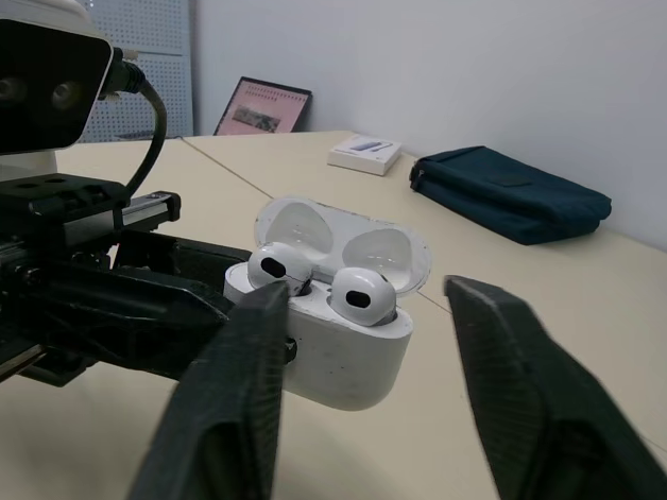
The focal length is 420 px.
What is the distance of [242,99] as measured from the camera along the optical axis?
1.050 meters

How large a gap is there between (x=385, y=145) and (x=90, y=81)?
2.251 ft

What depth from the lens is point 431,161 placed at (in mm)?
614

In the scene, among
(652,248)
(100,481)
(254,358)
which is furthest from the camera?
(652,248)

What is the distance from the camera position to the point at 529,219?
1.708ft

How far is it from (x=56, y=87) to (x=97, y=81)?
0.015m

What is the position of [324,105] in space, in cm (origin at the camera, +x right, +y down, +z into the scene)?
(-2.1, -32.4, 93.5)

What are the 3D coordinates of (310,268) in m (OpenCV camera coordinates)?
(-0.006, 0.005, 0.113)

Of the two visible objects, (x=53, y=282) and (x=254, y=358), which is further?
(x=53, y=282)

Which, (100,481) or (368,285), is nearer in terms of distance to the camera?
(368,285)

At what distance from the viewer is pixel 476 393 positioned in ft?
0.278

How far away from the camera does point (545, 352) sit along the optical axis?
6.9cm

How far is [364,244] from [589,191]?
2.020ft

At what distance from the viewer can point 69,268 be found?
0.114 metres

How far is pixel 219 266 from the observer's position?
0.452 ft

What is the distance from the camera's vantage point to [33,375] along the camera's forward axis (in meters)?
0.122

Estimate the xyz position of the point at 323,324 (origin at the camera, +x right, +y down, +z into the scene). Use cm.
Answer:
(-0.3, 1.8, 10.3)

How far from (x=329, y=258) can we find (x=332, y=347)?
0.080ft

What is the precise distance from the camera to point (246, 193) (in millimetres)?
552

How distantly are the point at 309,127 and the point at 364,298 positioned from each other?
0.925 metres

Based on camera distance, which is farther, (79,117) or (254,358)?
(79,117)

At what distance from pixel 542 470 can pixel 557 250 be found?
52.2 centimetres

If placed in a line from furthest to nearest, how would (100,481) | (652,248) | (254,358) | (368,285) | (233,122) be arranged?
(233,122) → (652,248) → (100,481) → (368,285) → (254,358)
